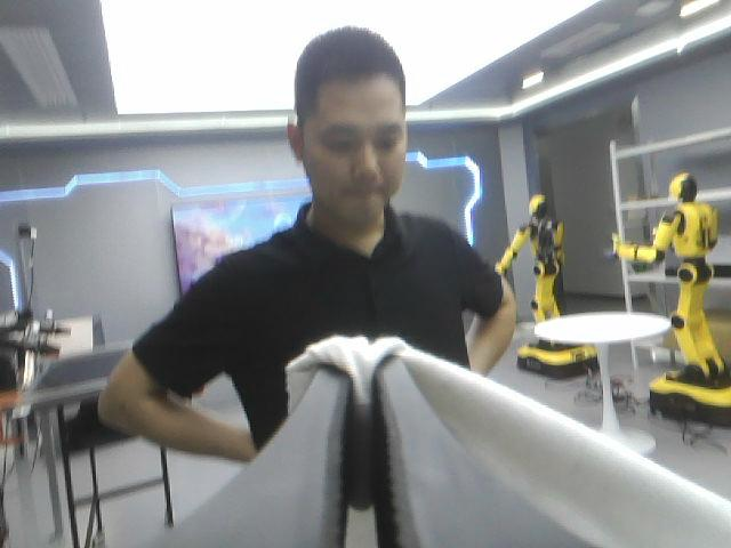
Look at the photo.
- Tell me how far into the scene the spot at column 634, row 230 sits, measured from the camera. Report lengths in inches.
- It's 194.7in away.
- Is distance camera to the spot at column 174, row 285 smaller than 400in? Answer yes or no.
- yes
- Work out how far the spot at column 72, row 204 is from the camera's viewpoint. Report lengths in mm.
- 5036mm or so.
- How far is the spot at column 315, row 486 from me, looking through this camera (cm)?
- It's about 7.1cm away.
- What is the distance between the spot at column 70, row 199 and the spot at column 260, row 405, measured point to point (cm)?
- Around 490.6cm.
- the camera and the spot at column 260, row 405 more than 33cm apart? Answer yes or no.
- yes
